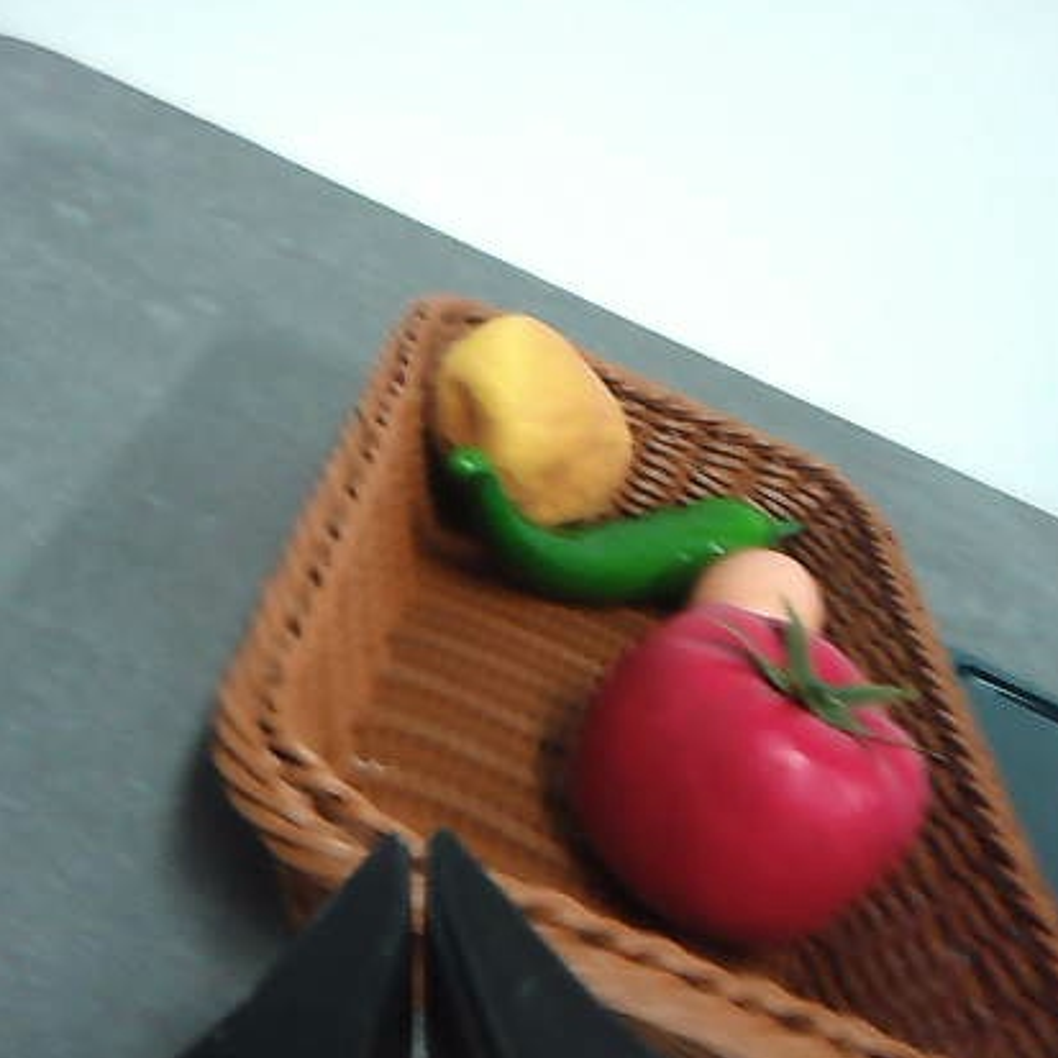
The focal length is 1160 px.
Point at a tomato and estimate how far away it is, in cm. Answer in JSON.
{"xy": [746, 772], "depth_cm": 25.2}
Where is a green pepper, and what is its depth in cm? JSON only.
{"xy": [618, 546], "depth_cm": 39.3}
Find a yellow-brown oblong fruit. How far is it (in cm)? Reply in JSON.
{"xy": [534, 418], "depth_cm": 35.7}
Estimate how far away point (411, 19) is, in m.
0.653
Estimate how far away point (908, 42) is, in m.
0.641
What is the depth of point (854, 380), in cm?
74.8
